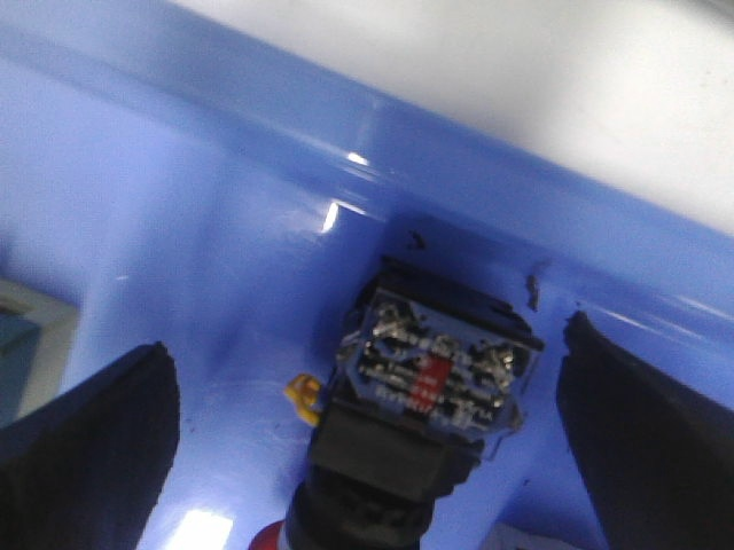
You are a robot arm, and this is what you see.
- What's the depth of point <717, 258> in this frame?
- Around 9.9 cm
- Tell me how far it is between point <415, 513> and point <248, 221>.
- Around 7.2 cm
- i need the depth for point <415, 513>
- Around 11.4 cm
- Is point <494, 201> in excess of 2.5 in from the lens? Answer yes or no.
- Yes
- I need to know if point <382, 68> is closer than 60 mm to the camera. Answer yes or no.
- No
